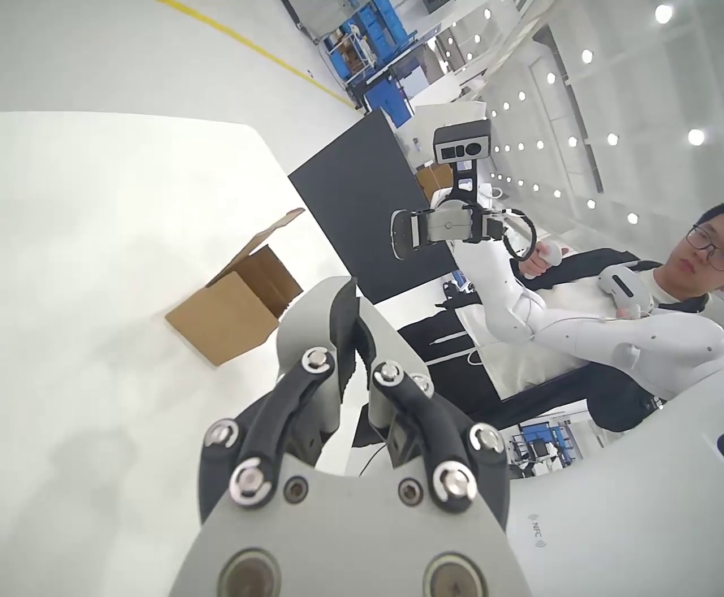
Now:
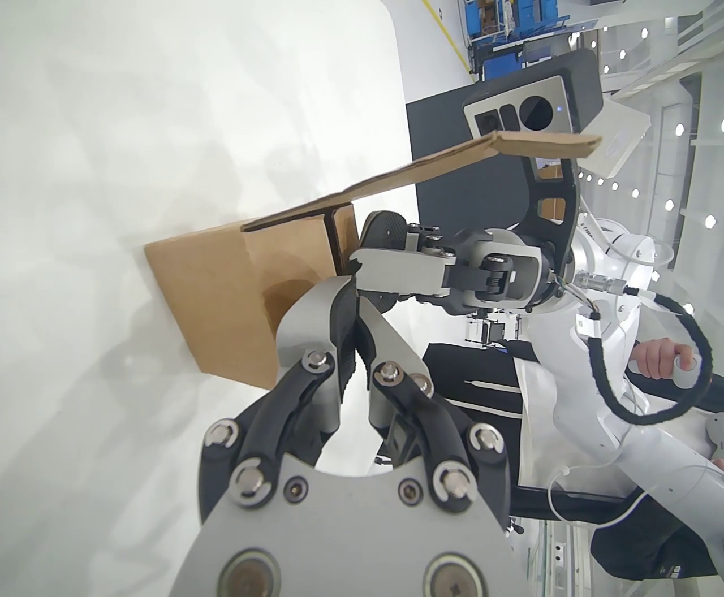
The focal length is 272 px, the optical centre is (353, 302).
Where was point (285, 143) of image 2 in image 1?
[217, 233]
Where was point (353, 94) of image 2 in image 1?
[248, 189]
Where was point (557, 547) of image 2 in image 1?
hidden
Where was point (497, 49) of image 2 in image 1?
[370, 81]
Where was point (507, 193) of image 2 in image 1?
[403, 196]
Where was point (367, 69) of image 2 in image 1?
[251, 170]
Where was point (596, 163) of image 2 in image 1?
hidden
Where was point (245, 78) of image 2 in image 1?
[185, 212]
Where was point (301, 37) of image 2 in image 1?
[204, 176]
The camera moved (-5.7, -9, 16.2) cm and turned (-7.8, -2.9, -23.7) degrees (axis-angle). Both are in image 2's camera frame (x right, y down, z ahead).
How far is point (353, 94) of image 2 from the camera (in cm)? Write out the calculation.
Match in image 1: (248, 189)
Lens distortion: too large to triangulate
Depth by eye ≈ 29.9 cm
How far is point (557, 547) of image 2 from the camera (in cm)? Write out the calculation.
Match in image 1: hidden, so can't triangulate
Depth by eye ≈ 464.6 cm
